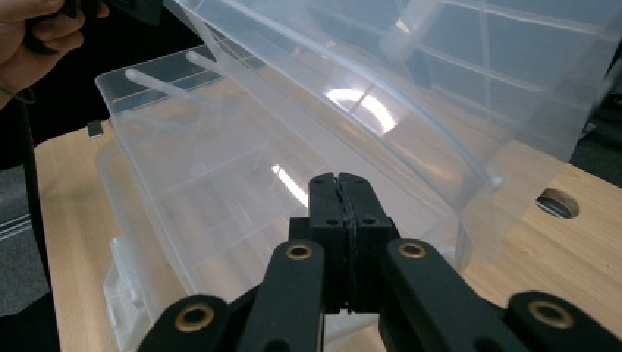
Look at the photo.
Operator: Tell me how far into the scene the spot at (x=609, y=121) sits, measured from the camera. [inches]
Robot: about 60.8 inches
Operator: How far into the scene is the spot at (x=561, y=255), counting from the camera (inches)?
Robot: about 13.0 inches
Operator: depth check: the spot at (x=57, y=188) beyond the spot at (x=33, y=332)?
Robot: yes
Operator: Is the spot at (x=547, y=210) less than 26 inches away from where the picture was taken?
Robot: yes
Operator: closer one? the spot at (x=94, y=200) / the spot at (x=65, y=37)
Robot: the spot at (x=65, y=37)
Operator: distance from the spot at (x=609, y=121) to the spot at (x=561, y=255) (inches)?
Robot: about 68.4 inches
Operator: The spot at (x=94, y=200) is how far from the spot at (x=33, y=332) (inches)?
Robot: about 6.2 inches
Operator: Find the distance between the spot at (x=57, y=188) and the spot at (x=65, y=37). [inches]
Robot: about 9.1 inches
